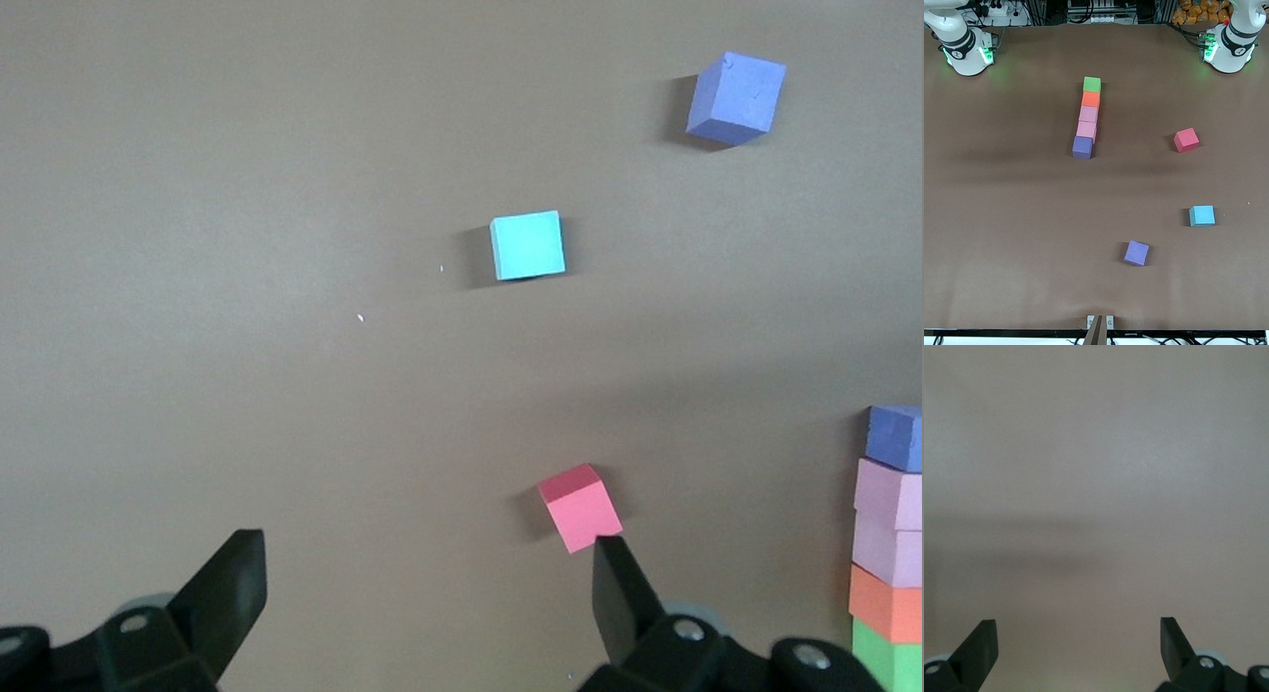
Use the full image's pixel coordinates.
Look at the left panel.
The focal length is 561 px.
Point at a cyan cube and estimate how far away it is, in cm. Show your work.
Location: (527, 246)
Endpoints: (492, 250), (562, 242)
Size in the image = √((562 − 492)² + (250 − 242)²) = 70 px
Real size ≈ 6.9 cm
Depth = focal length × real size ÷ size in the image = 561 × 6.9 ÷ 70 = 55.3 cm
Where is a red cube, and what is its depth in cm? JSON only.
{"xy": [579, 509], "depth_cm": 56.7}
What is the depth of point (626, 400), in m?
0.615
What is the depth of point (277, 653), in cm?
63.7
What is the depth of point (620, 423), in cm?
61.8
